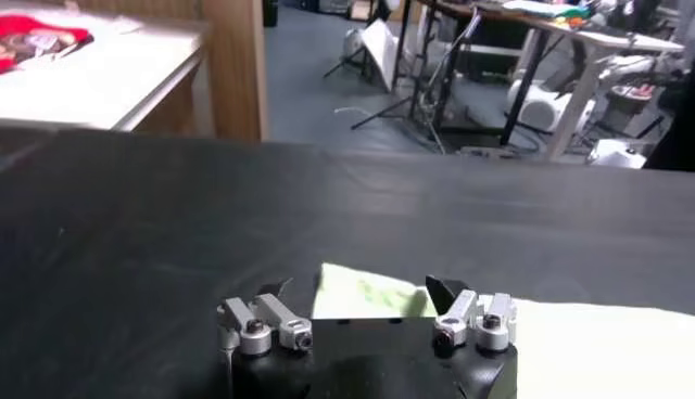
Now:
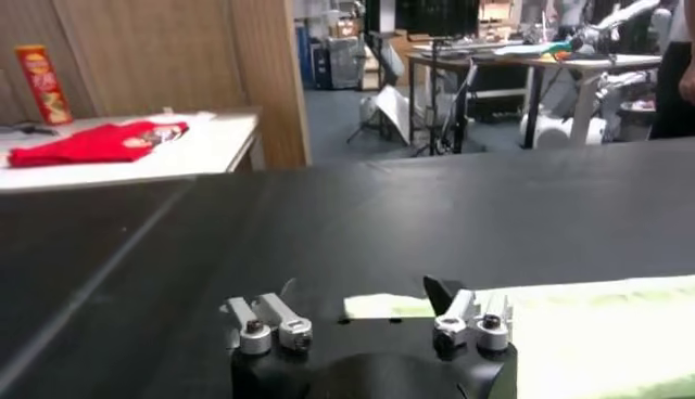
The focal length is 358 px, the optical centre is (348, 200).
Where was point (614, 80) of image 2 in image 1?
[620, 62]
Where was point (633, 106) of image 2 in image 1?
[624, 91]
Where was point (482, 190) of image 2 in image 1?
[479, 230]
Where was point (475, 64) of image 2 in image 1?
[478, 14]
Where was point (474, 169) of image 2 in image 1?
[469, 186]
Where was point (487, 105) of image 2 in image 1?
[478, 60]
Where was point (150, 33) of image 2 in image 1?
out of view
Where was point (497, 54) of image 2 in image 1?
[506, 8]
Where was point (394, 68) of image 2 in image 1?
[389, 1]
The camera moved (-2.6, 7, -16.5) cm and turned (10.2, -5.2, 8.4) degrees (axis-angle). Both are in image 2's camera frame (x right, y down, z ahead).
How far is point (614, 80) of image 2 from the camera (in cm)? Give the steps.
Match in image 1: (620, 62)
Lens distortion: small
Without the rotation = (620, 62) rotated by (-10.2, 5.2, -8.4) degrees = (636, 84)
Shift in x = 636 - 614 = 22 px
Pixels from centre = 636 - 348 = 288 px
Depth = (focal length * move right - pixels from centre * move ahead) / shift = (358 * (-2.6) - 288 * (-16.5)) / 22 = (-930.8 - (-4752)) / 22 = 3821.2 / 22 = 173.7 cm
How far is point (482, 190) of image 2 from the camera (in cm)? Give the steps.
Match in image 1: (479, 230)
Lens distortion: small
Without the rotation = (479, 230) rotated by (-10.2, 5.2, -8.4) degrees = (529, 275)
Shift in y = 275 - 190 = 85 px
Pixels from centre = 275 - 200 = 75 px
Depth = (focal length * move down - pixels from centre * move ahead) / shift = (358 * 7 - 75 * (-16.5)) / 85 = (2506 - (-1237.5)) / 85 = 3743.5 / 85 = 44.0 cm
